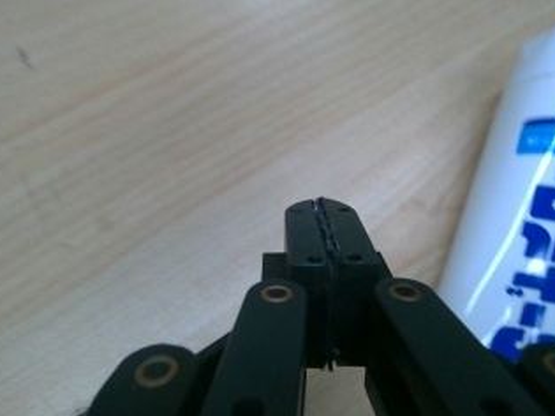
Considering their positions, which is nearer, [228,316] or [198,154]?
[228,316]

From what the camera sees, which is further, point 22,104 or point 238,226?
point 22,104

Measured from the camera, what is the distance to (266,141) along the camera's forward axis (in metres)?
0.166

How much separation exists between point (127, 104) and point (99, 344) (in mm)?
103

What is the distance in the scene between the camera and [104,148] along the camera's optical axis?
0.165 meters

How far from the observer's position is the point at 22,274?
14.4 centimetres

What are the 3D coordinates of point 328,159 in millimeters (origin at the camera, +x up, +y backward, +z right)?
(21, -163, 22)

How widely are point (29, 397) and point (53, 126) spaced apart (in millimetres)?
110

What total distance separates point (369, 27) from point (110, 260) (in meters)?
0.164

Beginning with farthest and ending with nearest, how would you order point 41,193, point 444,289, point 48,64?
point 48,64, point 41,193, point 444,289

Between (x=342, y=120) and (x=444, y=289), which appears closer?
(x=444, y=289)

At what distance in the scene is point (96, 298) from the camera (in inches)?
5.53

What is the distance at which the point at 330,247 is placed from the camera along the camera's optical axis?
0.086 metres

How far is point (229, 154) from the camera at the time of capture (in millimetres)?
164

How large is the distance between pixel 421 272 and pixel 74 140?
0.508 feet

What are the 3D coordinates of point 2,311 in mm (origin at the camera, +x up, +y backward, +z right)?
(-38, -139, -101)

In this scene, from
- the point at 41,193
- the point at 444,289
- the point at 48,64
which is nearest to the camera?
the point at 444,289

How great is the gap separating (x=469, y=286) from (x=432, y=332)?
3.11 inches

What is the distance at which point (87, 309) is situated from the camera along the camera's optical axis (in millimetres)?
139

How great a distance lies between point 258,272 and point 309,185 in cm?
4.2

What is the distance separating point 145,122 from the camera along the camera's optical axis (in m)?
0.170

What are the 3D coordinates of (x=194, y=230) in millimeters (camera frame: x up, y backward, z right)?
(-9, -151, -33)

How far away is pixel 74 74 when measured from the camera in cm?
18.0
